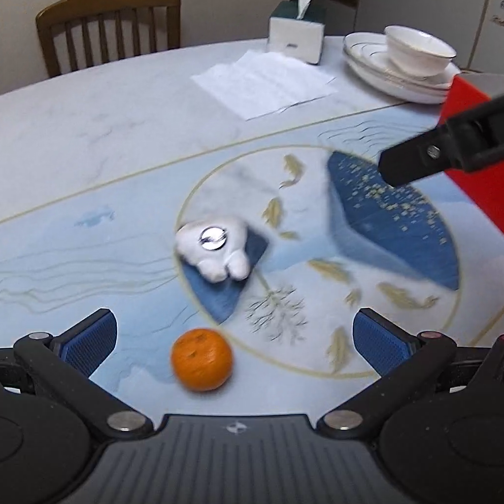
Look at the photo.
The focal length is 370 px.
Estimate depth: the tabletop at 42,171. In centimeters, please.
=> 34.1 centimeters
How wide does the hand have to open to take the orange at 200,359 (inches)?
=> 1.4 inches
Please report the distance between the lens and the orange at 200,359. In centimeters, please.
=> 19.0 centimeters
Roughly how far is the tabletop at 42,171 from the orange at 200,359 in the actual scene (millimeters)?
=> 267 millimeters
